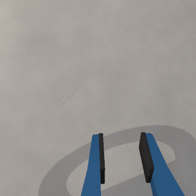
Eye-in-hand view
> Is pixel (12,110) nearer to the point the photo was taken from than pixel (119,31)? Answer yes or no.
yes
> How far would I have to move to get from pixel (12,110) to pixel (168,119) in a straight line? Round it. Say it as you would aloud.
twelve centimetres
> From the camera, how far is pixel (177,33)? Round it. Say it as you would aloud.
twenty-two centimetres
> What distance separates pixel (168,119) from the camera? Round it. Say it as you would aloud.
nineteen centimetres
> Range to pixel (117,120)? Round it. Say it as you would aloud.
eighteen centimetres
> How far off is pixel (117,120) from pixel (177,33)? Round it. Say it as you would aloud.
ten centimetres
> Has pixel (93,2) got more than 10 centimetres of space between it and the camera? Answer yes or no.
yes
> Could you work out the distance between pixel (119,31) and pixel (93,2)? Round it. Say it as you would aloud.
four centimetres
